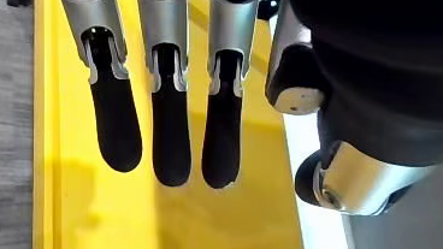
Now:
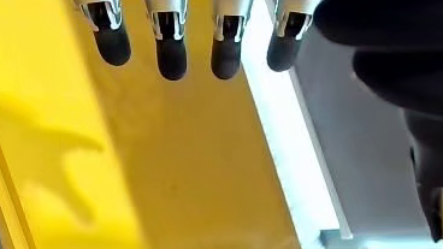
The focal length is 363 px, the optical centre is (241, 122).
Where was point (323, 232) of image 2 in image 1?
out of view
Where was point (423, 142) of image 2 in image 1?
on the gripper
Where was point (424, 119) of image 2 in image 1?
on the gripper
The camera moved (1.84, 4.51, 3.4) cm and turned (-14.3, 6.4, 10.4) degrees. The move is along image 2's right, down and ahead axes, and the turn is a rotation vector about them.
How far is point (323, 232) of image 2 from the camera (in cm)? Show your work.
Match in image 1: out of view, so can't triangulate
Estimated depth ≈ 98.5 cm
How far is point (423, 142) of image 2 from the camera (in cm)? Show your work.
Match in image 1: it moves with the camera, so can't triangulate
Estimated depth ≈ 6.7 cm
